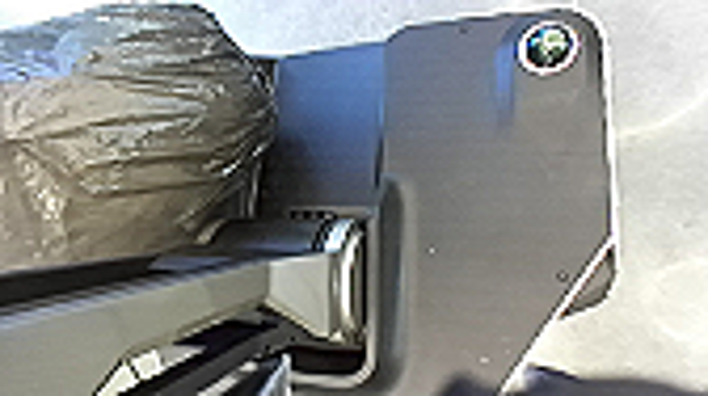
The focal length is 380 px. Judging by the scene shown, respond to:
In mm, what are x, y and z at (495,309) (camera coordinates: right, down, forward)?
(146, 115, 391)

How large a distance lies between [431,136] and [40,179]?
0.35 metres

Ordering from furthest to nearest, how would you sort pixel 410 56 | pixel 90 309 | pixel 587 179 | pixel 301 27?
1. pixel 301 27
2. pixel 410 56
3. pixel 587 179
4. pixel 90 309

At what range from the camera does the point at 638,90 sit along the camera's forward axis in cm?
57.6

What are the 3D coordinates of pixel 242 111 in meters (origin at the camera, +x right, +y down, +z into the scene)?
(-0.108, -0.084, 0.372)

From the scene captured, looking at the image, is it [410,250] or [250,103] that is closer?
[250,103]

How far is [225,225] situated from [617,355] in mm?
593

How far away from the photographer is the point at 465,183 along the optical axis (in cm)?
41.2

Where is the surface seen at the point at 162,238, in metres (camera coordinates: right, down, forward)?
(-0.180, 0.038, 0.359)

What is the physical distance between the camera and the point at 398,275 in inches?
16.21

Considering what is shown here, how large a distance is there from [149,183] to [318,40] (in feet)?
1.81

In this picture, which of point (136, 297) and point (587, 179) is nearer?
point (136, 297)

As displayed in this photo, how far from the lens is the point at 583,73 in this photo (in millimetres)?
381

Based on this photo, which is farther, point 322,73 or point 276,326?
point 322,73

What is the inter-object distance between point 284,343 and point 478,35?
373mm

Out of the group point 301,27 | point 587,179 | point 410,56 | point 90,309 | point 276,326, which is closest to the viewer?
point 90,309

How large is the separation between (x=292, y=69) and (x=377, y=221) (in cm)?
24.3

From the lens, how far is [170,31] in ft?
1.11

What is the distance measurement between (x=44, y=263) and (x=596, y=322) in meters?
0.71

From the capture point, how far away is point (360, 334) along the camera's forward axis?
1.273ft

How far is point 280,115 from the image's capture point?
51.0 centimetres

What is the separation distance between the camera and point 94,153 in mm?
293

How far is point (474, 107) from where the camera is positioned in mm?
416
